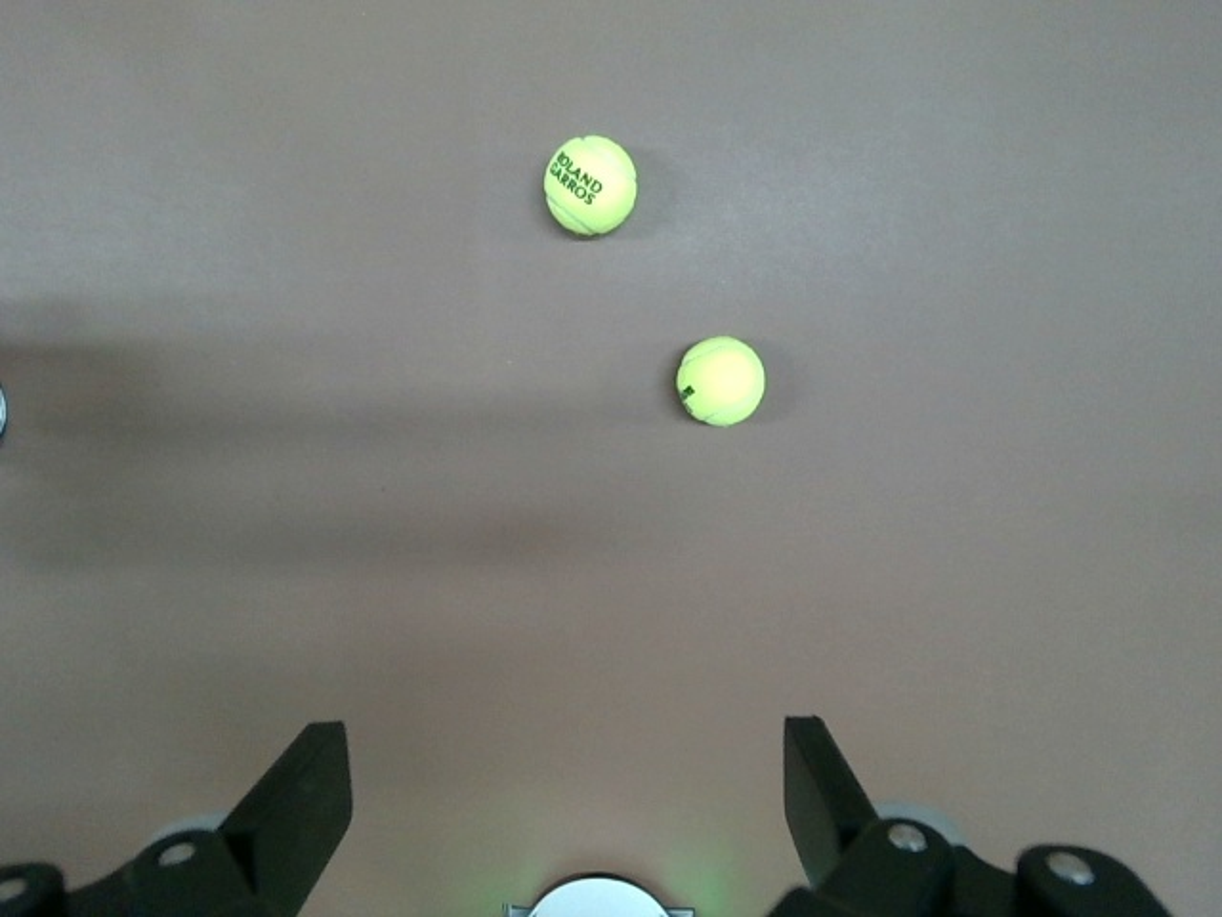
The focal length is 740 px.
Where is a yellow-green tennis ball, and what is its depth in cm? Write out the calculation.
Location: (592, 172)
Endpoints: (585, 138), (595, 233)
Size in pixels = sqrt((595 - 585)^2 + (233 - 138)^2) = 96 px
Physical size ≈ 6.5 cm
Distance = focal length * physical size / size in pixels = 740 * 6.5 / 96 = 50.1 cm
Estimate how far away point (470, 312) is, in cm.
59.7
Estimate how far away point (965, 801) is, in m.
0.685
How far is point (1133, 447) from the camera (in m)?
0.610
